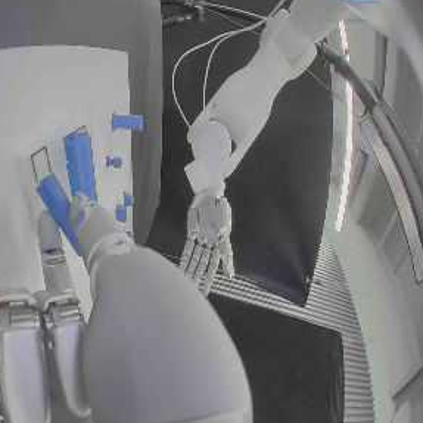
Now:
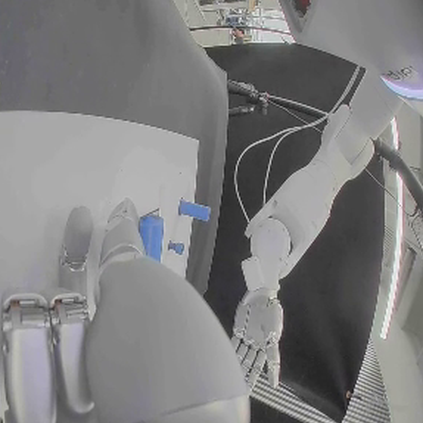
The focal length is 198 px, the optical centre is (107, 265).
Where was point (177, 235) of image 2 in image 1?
[114, 150]
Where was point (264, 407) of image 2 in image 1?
[224, 300]
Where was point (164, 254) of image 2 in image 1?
[100, 171]
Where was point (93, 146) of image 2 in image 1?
[12, 79]
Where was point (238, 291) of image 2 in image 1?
[186, 195]
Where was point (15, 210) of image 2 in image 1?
out of view
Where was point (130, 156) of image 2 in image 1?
[53, 80]
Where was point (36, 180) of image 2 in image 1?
out of view
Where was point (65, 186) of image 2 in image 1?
out of view
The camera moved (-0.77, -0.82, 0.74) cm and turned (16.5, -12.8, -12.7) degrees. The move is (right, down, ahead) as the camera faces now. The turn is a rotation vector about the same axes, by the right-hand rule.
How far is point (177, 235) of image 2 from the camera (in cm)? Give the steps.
Same point in image 1: (114, 150)
Lens distortion: too large to triangulate
Depth: about 30.2 cm
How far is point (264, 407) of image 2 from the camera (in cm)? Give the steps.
Same point in image 1: (224, 300)
Lens distortion: too large to triangulate
Depth: about 69.3 cm
